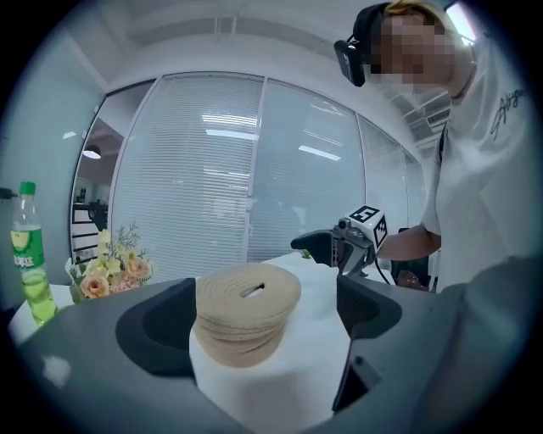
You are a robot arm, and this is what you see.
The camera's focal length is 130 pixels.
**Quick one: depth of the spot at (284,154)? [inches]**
35.5in.

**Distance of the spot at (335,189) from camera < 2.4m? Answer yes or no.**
Yes.

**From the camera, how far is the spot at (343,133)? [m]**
1.054m.

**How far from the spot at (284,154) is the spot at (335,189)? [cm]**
51.1cm.

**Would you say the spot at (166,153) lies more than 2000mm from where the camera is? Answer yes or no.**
No.

